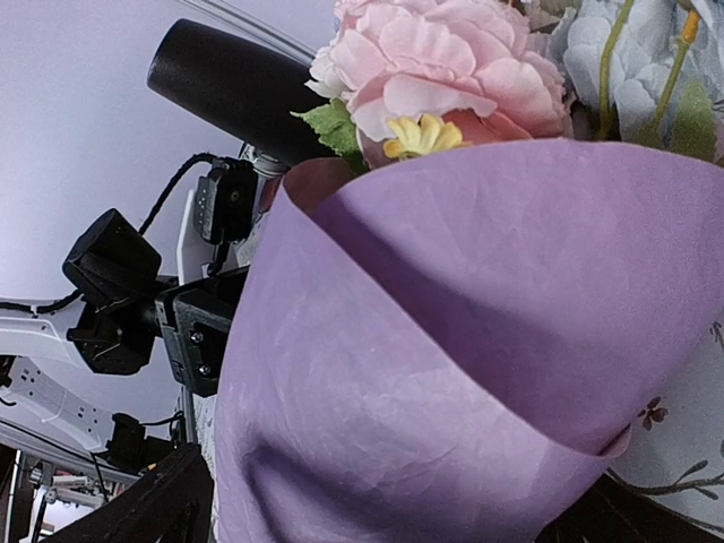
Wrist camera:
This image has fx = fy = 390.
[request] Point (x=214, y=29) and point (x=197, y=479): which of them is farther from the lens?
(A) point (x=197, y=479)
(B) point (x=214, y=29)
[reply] (B)
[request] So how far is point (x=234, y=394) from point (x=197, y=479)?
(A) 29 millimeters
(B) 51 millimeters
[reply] (A)
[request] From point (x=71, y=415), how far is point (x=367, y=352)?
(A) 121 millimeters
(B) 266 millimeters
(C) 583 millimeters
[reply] (C)
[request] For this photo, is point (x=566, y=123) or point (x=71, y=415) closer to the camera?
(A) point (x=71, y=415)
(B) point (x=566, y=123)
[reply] (B)
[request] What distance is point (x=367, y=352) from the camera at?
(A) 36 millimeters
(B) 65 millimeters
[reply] (B)
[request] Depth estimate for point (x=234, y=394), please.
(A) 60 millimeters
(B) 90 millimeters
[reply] (B)
